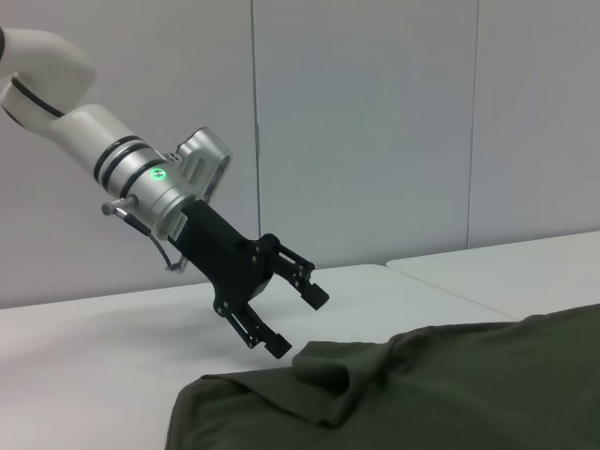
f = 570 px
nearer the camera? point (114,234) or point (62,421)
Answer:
point (62,421)
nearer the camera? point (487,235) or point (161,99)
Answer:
point (161,99)
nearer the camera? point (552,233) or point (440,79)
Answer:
point (440,79)
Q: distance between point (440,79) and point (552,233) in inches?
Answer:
15.7
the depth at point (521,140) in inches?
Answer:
40.8
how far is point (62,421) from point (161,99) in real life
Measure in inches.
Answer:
18.1
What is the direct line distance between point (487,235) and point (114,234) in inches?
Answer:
25.7
